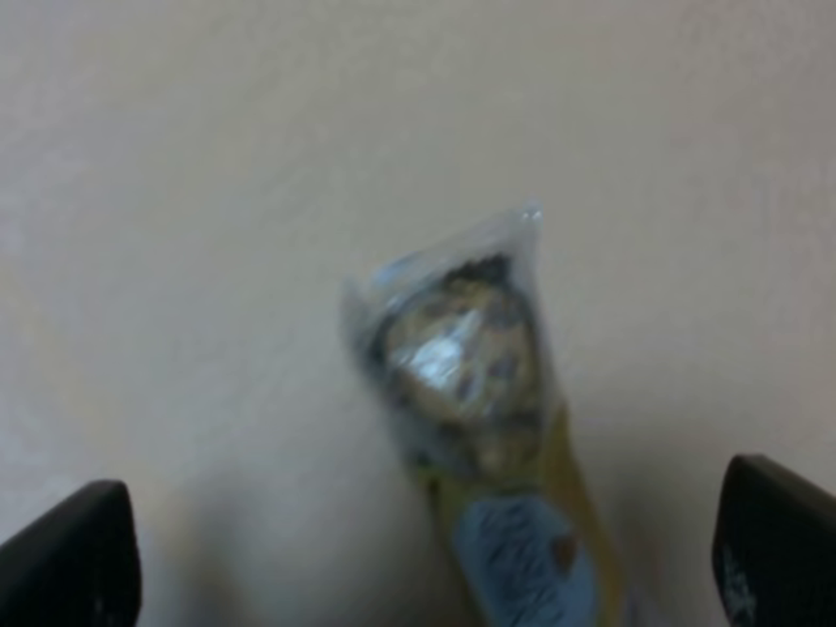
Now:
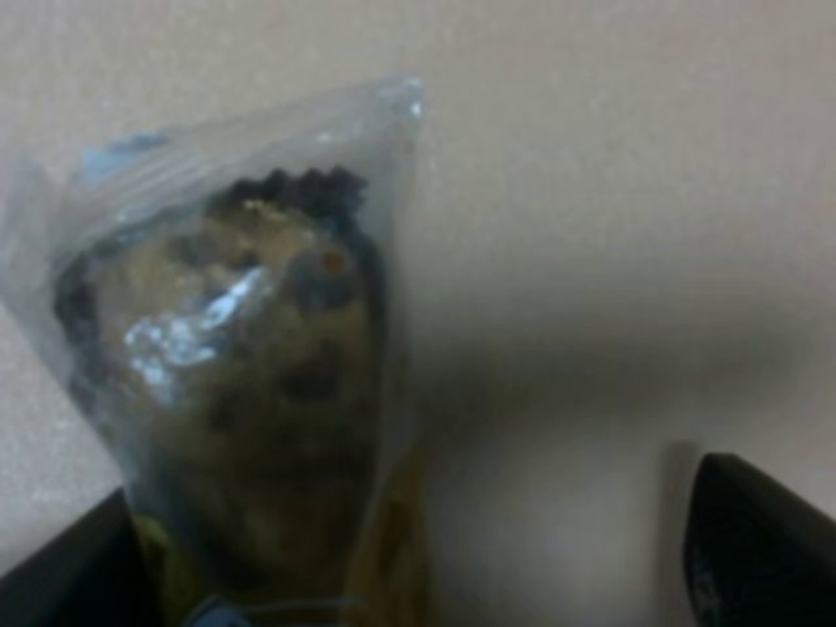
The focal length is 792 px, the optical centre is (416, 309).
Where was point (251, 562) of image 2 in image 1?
[493, 472]
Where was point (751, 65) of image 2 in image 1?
[724, 146]
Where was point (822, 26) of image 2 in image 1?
[763, 114]
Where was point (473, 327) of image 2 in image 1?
[585, 336]
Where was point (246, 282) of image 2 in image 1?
[466, 320]
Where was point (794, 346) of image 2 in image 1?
[800, 313]
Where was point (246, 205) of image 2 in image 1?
[455, 282]
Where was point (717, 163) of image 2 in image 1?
[717, 208]
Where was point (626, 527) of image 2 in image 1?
[714, 454]
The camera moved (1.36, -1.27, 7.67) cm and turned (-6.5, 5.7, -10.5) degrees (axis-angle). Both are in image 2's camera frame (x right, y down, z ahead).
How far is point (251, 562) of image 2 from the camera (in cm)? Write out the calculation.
Same point in image 1: (493, 472)
Lens distortion: small
Corrected for the turn = (493, 472) rotated by (6.5, -5.7, 10.5) degrees = (391, 384)
Disparity in y = 384 - 562 = -178 px
Pixels from centre = 384 - 309 = 75 px
Depth = (focal length * move down - pixels from centre * move ahead) / disparity = (792 * (-1.27) - 75 * 7.67) / (-178) = (-1005.84 - 575.25) / (-178) = -1581.09 / (-178) = 8.9 cm
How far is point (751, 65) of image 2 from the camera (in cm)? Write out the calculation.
Same point in image 1: (724, 146)
Lens distortion: small
Corrected for the turn = (724, 146) rotated by (6.5, -5.7, 10.5) degrees = (675, 110)
Disparity in x = 675 - 751 = -76 px
Pixels from centre = 675 - 416 = 259 px
Depth = (focal length * move right - pixels from centre * move ahead) / disparity = (792 * 1.36 - 259 * 7.67) / (-76) = (1077.12 - 1986.53) / (-76) = -909.41 / (-76) = 12.0 cm
